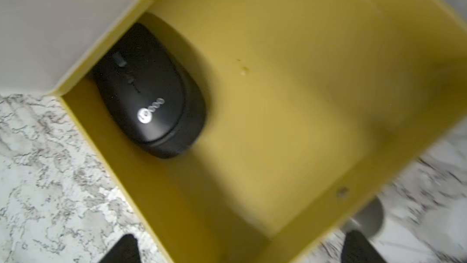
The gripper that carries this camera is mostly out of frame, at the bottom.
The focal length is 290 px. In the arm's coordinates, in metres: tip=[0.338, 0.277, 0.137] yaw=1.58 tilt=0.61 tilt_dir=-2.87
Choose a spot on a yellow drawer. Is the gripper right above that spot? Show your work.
Yellow drawer: pixel (326, 61)
Going straight down, the gripper lands at: (265, 185)
Gap right in the picture ~ 0.044 m
Gap up in the picture ~ 0.084 m
Picture right, in the arm's axes = (cos(yaw), sin(yaw)) = (cos(1.58), sin(1.58)) = (-0.009, 1.000)
Picture up, in the arm's axes = (-sin(yaw), cos(yaw)) = (-1.000, -0.009)
Move = gap right * picture right + gap up * picture up = 0.044 * (-0.009, 1.000) + 0.084 * (-1.000, -0.009) = (-0.084, 0.043) m
New position = tip + move = (0.338, 0.277) + (-0.084, 0.043) = (0.254, 0.320) m
Length of the move = sqrt((-0.084)**2 + 0.043**2) = 0.094 m
Lined up (within 0.02 m)? 0.094 >= 0.02, so no
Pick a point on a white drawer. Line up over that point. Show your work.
White drawer: pixel (9, 8)
Going straight down, the gripper lands at: (265, 185)
Gap right in the picture ~ -0.082 m
Gap up in the picture ~ 0.078 m
Picture right, in the arm's axes = (cos(yaw), sin(yaw)) = (cos(1.58), sin(1.58)) = (-0.009, 1.000)
Picture up, in the arm's axes = (-sin(yaw), cos(yaw)) = (-1.000, -0.009)
Move = gap right * picture right + gap up * picture up = -0.082 * (-0.009, 1.000) + 0.078 * (-1.000, -0.009) = (-0.077, -0.083) m
New position = tip + move = (0.338, 0.277) + (-0.077, -0.083) = (0.261, 0.194) m
Length of the move = sqrt((-0.077)**2 + (-0.083)**2) = 0.113 m
Lined up to begin with (within 0.02 m)? 0.113 >= 0.02, so no
